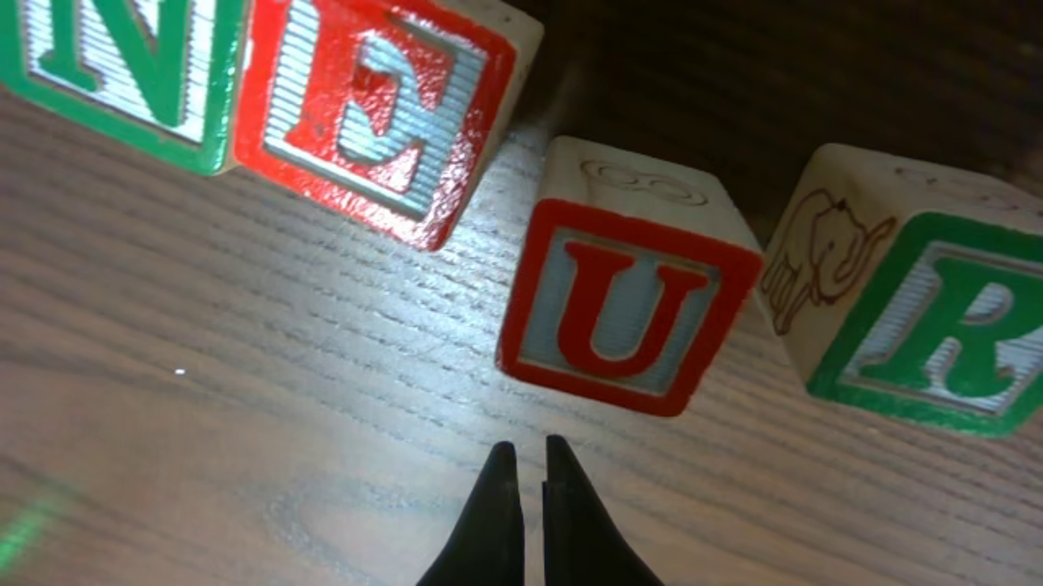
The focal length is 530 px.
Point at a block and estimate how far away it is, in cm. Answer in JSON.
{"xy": [639, 267], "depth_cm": 6.8}
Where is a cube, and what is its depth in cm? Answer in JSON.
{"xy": [382, 87], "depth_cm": 6.1}
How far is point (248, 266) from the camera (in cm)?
11.3
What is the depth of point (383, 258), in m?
0.107
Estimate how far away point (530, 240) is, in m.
0.068
